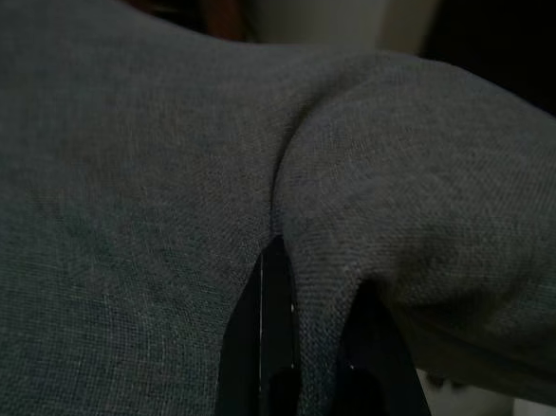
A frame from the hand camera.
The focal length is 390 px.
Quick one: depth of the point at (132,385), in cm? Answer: 8.8
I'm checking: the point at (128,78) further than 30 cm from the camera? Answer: no
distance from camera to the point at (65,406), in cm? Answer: 8.4
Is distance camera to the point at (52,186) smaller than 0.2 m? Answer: yes
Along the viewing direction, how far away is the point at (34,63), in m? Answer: 0.147
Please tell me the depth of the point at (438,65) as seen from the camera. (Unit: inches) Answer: 5.1
